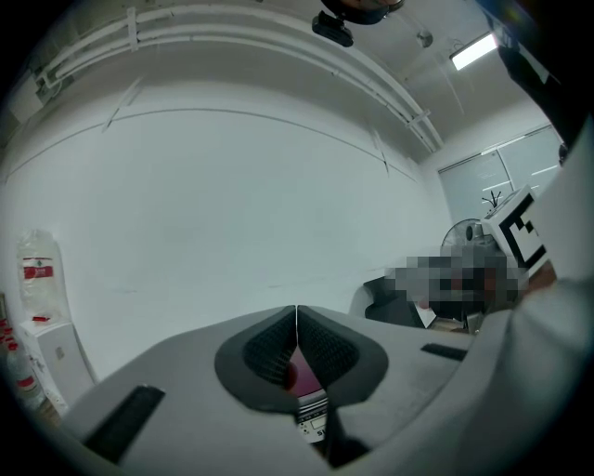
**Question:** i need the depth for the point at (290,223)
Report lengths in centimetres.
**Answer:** 76

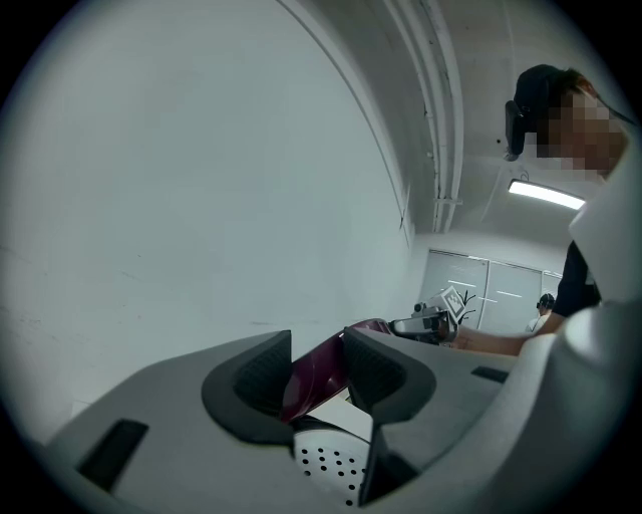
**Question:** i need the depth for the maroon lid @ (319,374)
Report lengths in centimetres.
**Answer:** 9

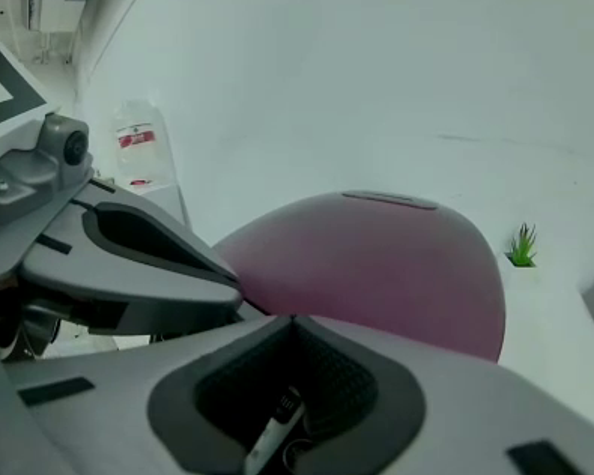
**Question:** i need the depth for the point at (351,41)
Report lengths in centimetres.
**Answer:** 44

